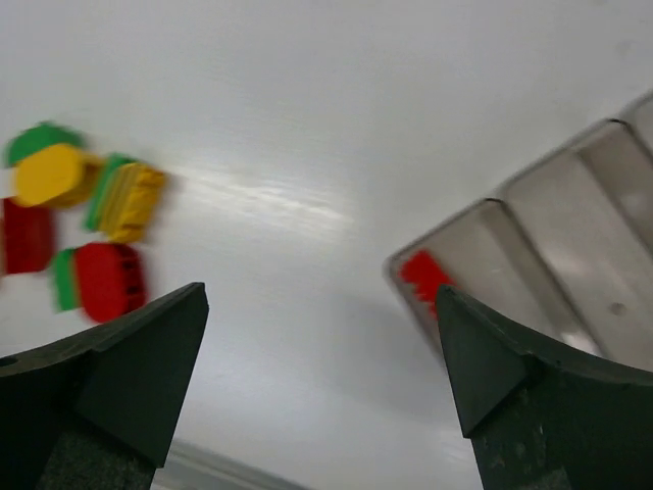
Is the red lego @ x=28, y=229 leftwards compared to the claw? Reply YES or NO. YES.
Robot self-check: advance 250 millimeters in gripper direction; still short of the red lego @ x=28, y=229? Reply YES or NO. NO.
